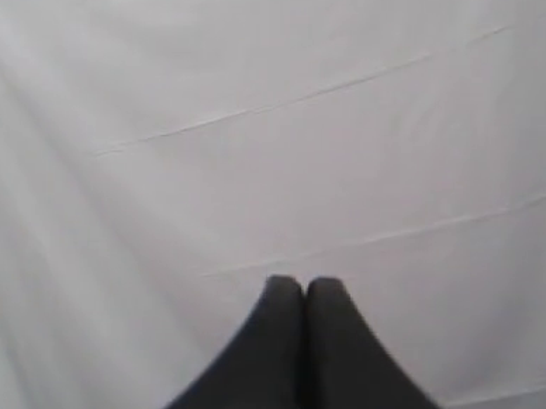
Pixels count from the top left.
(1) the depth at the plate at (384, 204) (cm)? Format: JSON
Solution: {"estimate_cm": null}
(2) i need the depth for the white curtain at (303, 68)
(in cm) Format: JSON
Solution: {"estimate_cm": 107.4}
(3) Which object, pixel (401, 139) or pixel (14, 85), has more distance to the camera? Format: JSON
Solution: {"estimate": "pixel (14, 85)"}
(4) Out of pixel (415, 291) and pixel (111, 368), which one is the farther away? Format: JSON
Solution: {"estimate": "pixel (111, 368)"}
